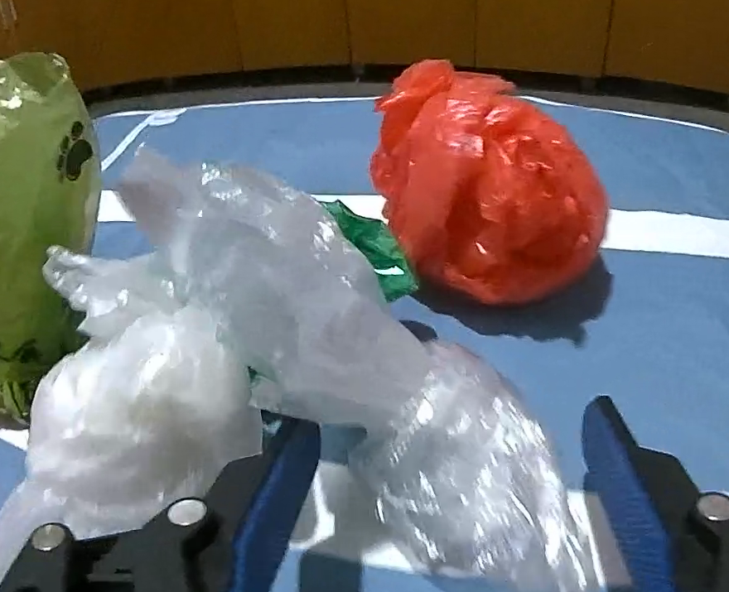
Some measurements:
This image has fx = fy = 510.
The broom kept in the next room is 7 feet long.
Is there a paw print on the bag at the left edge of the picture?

Yes, there is.

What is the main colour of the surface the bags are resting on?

Blue

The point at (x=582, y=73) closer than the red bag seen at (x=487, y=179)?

no

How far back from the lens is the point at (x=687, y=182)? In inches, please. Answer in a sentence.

The point at (x=687, y=182) sits 8.4 in from the camera.

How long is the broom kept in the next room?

The broom is 7 feet long.

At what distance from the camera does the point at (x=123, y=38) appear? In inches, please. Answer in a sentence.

The camera sees the point at (x=123, y=38) at a depth of 59.7 in.

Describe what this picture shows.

Several crumpled plastic bags in white, red and green sit on a blue surface with white stripes, with gripper fingers in the foreground and brown panels behind.

